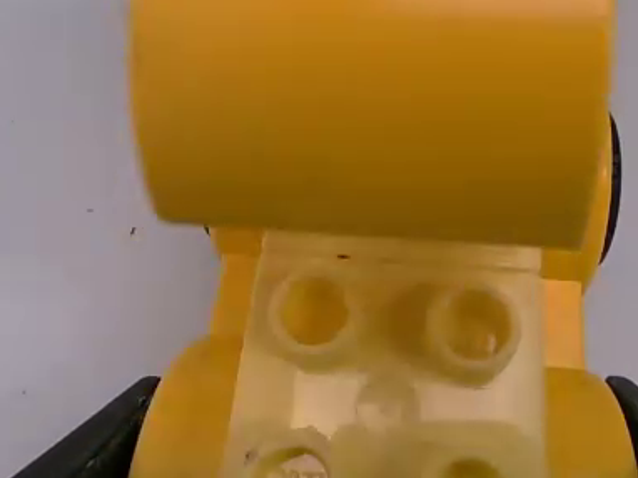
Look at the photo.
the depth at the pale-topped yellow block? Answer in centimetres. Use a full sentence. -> In camera coordinates, the pale-topped yellow block has a depth of 6.4 cm.
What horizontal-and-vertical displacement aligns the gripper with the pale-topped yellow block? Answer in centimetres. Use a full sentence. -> Along its own axes, the gripper should go toward the pale-topped yellow block by 0.0 cm right and 2.5 cm up.
